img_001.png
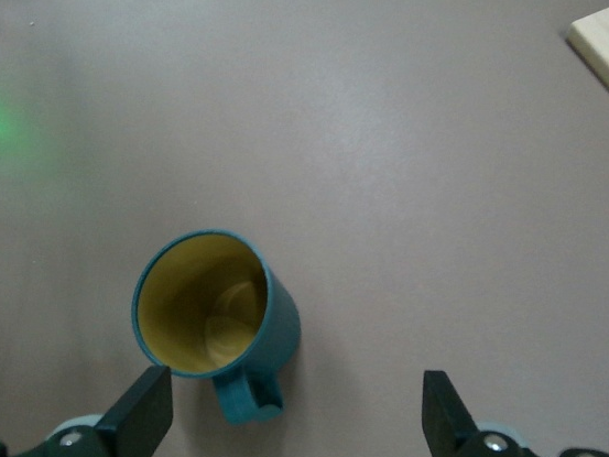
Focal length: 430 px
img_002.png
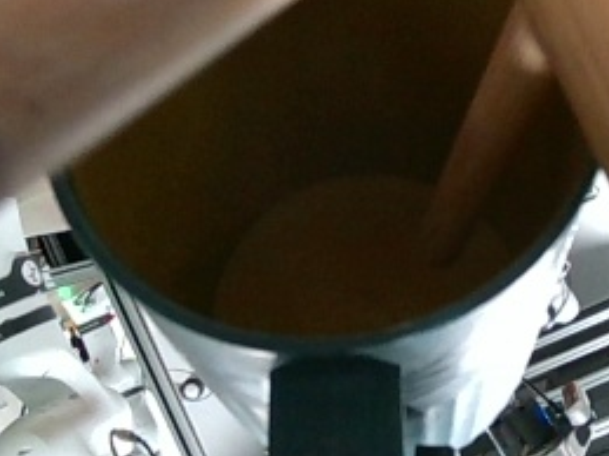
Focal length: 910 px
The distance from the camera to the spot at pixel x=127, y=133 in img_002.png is 6.1 inches.
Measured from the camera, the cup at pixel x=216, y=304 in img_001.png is 13.2 inches away.
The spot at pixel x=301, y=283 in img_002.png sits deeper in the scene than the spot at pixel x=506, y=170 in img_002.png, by 1.5 inches.
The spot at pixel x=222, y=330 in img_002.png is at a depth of 4.4 inches.
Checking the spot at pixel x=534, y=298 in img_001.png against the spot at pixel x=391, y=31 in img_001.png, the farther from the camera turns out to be the spot at pixel x=391, y=31 in img_001.png.
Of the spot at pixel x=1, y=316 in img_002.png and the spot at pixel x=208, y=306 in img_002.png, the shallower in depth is the spot at pixel x=208, y=306 in img_002.png.
